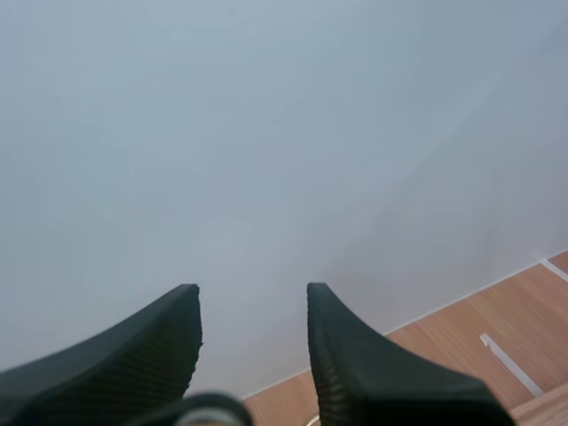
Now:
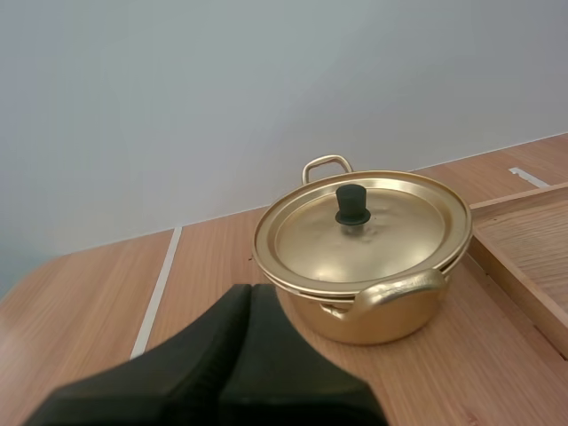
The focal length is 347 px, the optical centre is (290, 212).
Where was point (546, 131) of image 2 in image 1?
[502, 276]
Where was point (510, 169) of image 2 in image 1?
[481, 337]
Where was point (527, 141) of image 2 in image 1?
[487, 286]
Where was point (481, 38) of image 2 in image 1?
[451, 233]
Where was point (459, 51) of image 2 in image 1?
[432, 246]
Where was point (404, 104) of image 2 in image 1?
[382, 292]
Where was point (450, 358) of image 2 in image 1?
out of view
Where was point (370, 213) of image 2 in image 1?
out of view
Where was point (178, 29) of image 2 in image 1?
[142, 301]
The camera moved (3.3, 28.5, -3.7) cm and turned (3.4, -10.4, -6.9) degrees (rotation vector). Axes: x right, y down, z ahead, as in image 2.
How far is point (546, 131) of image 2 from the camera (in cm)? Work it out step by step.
Same point in image 1: (502, 276)
Lens distortion: small
Without the rotation = (502, 276) rotated by (-3.4, 10.4, 6.9) degrees = (592, 342)
Disparity in y = 342 - 131 = 211 px
Pixels from centre = 342 - 212 = 130 px
Depth = (focal length × move down - pixels from centre × move ahead) / disparity = (347 × 28.5 - 130 × (-3.7)) / 211 = (9889.5 - (-481)) / 211 = 10370.5 / 211 = 49.1 cm
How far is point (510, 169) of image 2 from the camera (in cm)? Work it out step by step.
Same point in image 1: (481, 337)
Lens distortion: small
Without the rotation = (481, 337) rotated by (-3.4, 10.4, 6.9) degrees = (559, 409)
Disparity in y = 409 - 169 = 240 px
Pixels from centre = 409 - 212 = 197 px
Depth = (focal length × move down - pixels from centre × move ahead) / disparity = (347 × 28.5 - 197 × (-3.7)) / 240 = (9889.5 - (-728.9)) / 240 = 10618.4 / 240 = 44.2 cm
